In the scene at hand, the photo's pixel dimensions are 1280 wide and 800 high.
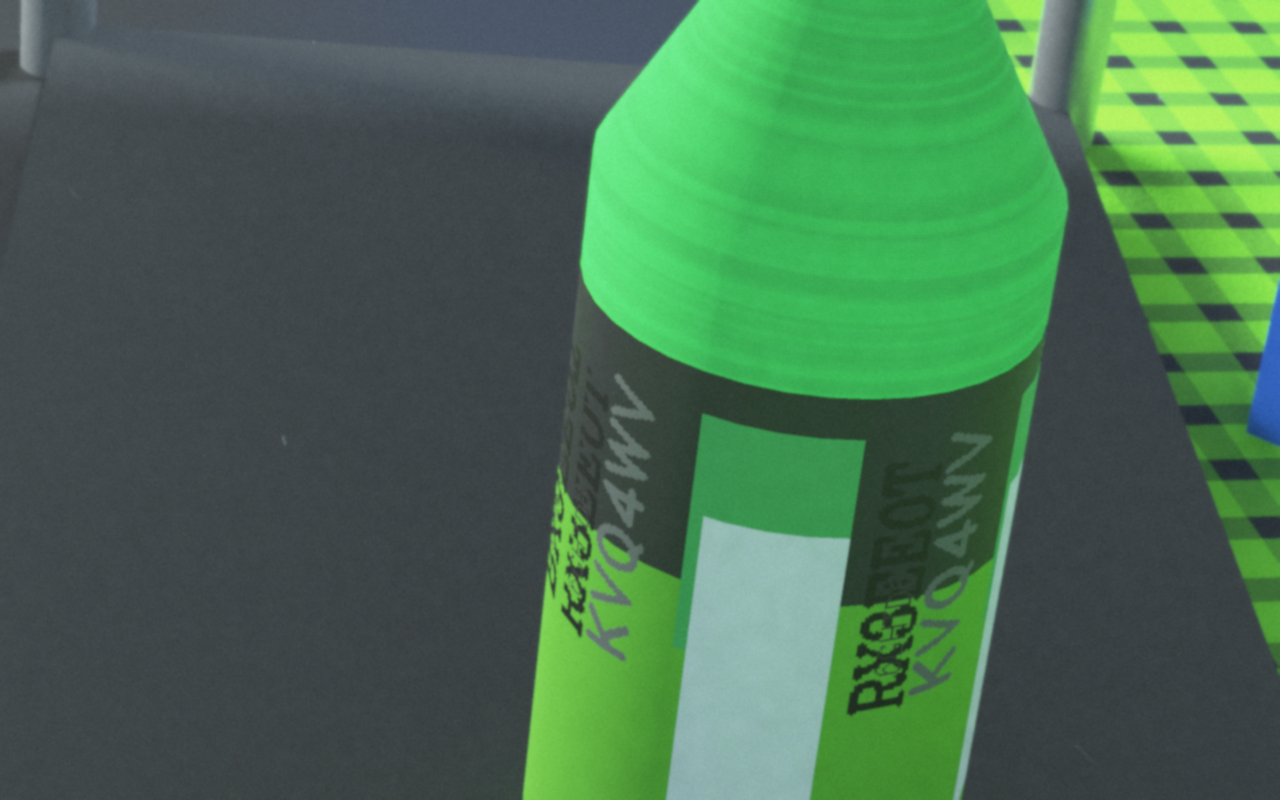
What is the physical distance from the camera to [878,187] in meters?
0.464

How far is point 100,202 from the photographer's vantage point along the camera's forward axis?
0.738 metres

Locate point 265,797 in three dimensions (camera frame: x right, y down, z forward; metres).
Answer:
(-0.060, 0.063, 0.562)

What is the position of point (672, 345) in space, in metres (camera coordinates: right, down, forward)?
(0.004, -0.007, 0.477)

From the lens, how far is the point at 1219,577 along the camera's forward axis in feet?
2.140

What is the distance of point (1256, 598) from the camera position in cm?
67.0

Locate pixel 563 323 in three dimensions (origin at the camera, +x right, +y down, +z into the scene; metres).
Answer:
(-0.015, -0.015, 0.713)

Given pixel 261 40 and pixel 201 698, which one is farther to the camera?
pixel 261 40

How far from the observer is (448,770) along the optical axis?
22.59 inches

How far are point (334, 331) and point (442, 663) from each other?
0.387ft

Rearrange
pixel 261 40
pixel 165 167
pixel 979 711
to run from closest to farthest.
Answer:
1. pixel 979 711
2. pixel 165 167
3. pixel 261 40

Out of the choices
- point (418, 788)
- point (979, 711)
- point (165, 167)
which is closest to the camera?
point (418, 788)

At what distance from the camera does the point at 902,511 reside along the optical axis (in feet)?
1.588

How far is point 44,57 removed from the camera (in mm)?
811

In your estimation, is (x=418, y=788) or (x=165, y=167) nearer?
(x=418, y=788)

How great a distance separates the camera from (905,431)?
1.565ft

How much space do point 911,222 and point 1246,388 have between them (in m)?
0.294

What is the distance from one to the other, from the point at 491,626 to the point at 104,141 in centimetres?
20.0

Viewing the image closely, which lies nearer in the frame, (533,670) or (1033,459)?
(533,670)

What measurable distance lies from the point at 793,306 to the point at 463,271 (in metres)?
0.268

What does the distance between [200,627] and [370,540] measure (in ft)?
0.140

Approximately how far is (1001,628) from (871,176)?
0.183m

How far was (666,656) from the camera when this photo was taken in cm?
49.7
